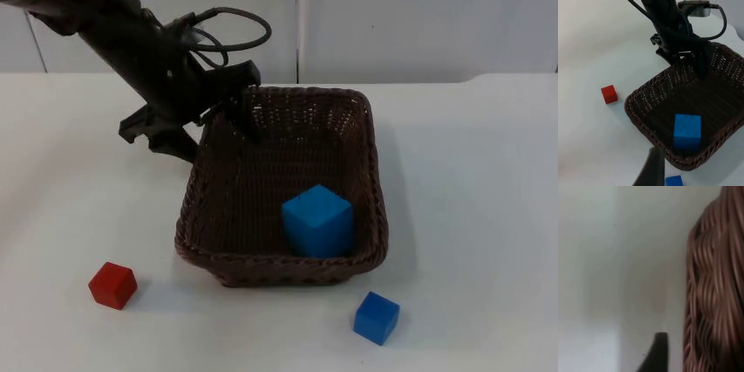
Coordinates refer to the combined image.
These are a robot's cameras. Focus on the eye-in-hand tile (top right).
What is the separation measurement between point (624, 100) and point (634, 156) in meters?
0.144

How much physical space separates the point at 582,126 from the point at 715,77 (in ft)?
1.120

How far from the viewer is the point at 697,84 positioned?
1.908 ft

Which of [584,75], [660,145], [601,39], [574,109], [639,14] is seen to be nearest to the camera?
[660,145]

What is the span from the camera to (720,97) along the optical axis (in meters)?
0.562

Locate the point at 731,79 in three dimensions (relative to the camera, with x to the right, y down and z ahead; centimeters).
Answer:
(19.6, -3.3, 57.8)

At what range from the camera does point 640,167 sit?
18.34 inches

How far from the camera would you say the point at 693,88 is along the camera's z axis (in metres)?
0.575

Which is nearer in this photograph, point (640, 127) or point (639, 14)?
point (640, 127)

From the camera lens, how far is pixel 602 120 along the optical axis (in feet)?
1.730

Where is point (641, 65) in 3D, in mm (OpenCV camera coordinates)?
(-25, -74, 631)

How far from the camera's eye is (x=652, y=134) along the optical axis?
1.435ft

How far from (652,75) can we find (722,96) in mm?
179

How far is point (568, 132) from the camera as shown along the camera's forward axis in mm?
509

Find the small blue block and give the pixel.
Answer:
[674,180]

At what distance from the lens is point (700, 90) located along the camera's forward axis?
0.571 meters

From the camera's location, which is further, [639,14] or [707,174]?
[639,14]

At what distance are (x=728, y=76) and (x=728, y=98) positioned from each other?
59 millimetres
